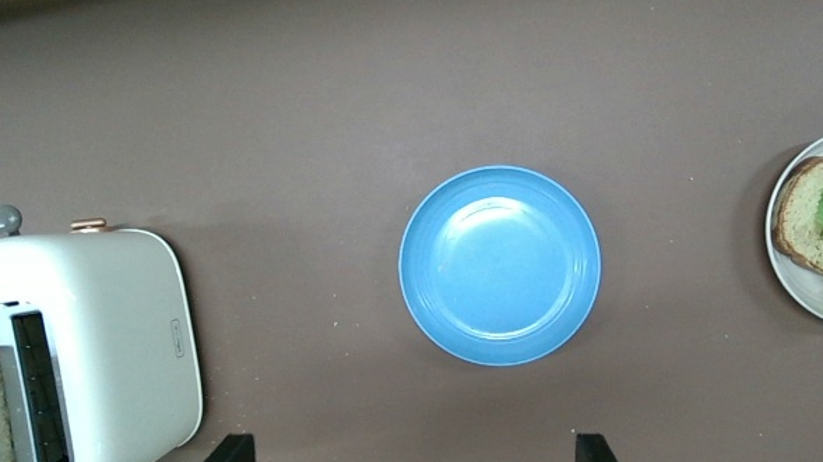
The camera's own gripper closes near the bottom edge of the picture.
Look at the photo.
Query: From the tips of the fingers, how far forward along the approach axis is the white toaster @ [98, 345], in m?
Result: ~0.255 m
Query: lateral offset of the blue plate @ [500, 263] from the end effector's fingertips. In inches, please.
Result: 2.3 in to the right
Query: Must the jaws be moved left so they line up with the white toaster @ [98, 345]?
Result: yes
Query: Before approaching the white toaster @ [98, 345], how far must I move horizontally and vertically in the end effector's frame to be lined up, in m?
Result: 0.268 m to the left; 0.043 m down
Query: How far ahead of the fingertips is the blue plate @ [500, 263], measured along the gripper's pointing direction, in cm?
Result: ~38.8 cm
